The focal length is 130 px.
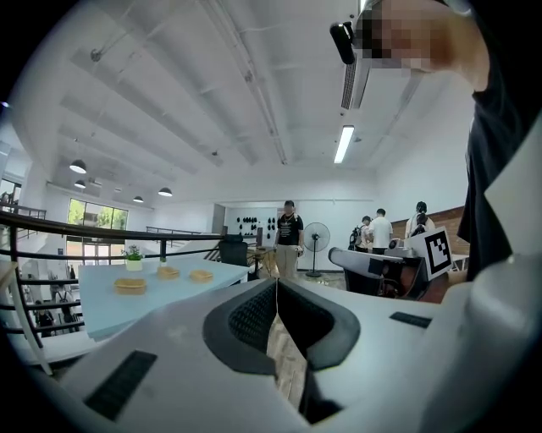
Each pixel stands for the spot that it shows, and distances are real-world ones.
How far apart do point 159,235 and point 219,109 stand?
283.5 cm

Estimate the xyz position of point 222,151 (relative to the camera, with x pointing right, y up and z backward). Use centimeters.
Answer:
(-173.5, 217.1, -392.7)

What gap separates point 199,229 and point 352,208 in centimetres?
559.9

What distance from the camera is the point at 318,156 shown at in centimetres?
357.6

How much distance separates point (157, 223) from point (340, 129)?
8.611 metres

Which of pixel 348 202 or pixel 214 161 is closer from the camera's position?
pixel 348 202

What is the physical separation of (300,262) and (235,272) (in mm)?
2965

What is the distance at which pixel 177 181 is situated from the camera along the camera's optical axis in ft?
17.399

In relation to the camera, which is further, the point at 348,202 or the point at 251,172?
the point at 251,172

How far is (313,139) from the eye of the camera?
291.2 cm

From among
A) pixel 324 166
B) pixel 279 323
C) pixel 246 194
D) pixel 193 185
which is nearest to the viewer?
pixel 279 323

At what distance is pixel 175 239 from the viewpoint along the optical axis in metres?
1.264

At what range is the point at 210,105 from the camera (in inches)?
82.33

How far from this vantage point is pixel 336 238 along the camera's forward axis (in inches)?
134.22

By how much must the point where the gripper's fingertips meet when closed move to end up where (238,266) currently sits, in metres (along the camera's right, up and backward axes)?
(-0.355, -0.458, -1.088)

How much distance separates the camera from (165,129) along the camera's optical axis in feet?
8.131

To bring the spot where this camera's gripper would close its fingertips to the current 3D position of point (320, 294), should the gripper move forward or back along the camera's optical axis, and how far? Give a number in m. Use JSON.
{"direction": "back", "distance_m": 0.037}

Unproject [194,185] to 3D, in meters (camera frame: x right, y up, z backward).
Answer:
(-3.447, 1.308, -5.007)

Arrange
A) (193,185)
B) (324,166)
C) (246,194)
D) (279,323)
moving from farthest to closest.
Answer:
(193,185) → (246,194) → (324,166) → (279,323)

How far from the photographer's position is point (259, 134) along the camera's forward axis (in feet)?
10.137

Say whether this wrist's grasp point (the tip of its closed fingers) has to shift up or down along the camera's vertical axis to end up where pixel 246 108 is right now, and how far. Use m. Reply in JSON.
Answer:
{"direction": "up", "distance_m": 2.362}

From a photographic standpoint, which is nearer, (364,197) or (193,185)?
(364,197)

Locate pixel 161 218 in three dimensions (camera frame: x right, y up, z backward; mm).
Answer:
(-5866, -165, -5461)

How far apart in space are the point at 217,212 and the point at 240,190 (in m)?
1.909

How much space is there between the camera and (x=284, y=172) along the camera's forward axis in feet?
13.438

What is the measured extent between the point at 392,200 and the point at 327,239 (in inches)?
78.52

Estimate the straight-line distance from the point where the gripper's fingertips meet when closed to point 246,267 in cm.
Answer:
120.9
